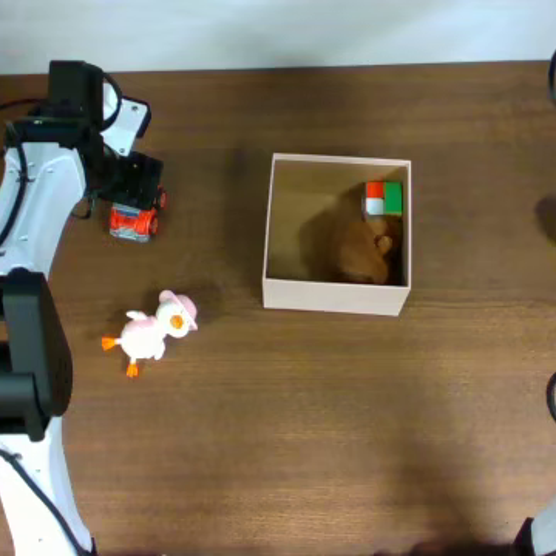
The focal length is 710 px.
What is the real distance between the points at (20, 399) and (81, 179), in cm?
22.8
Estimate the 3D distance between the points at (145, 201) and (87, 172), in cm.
18.1
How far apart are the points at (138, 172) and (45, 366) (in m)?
0.377
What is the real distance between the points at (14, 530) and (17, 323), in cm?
22.1
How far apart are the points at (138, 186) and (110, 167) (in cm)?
5.7
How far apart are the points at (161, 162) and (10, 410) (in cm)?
41.8
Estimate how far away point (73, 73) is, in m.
0.738
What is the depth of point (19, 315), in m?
0.521
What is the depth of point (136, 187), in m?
0.855
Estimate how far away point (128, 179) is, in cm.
85.7
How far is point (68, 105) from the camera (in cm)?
73.7
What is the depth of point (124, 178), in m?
0.857
